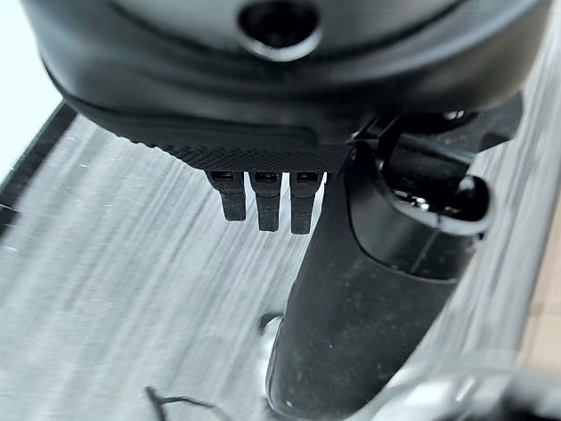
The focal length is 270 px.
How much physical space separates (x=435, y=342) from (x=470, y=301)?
14.0cm

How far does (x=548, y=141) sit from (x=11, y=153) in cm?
133.6

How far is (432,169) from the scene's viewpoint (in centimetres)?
6.2

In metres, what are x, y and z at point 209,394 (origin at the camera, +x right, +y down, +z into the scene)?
(-0.142, 0.370, 0.542)

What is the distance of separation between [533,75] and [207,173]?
1.150 meters

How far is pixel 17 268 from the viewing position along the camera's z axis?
564mm

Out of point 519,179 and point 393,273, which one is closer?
point 393,273

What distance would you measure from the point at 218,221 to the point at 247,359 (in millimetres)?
301

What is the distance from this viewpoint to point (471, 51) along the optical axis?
43mm

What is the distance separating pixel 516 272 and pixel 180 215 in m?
0.846

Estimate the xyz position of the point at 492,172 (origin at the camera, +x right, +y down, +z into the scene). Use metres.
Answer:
(0.587, -0.104, 0.736)

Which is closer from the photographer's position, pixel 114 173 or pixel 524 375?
pixel 524 375

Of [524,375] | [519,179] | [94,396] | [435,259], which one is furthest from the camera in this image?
[519,179]

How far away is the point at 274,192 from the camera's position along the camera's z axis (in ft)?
0.473

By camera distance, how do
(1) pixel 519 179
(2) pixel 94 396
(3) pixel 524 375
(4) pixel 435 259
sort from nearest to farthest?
(4) pixel 435 259 → (3) pixel 524 375 → (2) pixel 94 396 → (1) pixel 519 179

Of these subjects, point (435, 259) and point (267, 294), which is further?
point (267, 294)

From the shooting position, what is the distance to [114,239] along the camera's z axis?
59.2 cm

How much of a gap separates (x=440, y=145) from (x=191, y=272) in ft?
1.959

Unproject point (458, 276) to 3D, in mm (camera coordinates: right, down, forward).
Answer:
(44, 16, 65)

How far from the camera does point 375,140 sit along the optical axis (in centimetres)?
6.3

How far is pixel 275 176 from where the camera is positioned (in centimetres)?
12.6

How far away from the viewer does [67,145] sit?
62.4cm

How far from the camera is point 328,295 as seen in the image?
3.00 inches
